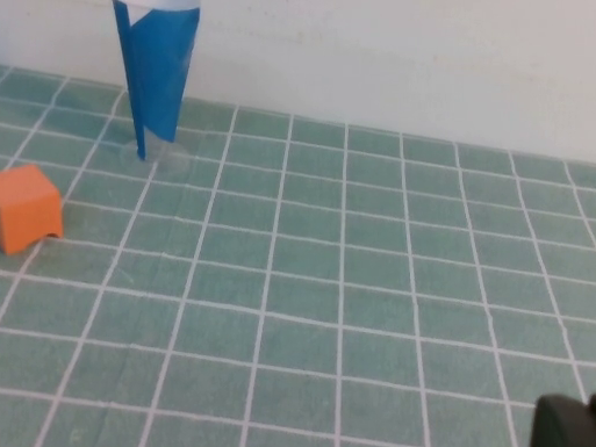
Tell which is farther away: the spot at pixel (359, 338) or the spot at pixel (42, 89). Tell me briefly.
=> Probably the spot at pixel (42, 89).
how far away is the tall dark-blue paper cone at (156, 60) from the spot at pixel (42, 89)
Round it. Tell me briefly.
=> About 0.15 m.
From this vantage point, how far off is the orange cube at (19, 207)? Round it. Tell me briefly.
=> 0.43 m from the camera.
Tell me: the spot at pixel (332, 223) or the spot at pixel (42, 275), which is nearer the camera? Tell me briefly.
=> The spot at pixel (42, 275), by the look of it.
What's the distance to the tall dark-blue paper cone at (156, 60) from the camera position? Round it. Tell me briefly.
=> 0.49 m or so.
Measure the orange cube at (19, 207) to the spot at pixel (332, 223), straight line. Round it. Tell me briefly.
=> Approximately 0.21 m.
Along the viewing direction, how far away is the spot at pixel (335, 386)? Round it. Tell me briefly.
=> Looks like 0.40 m.
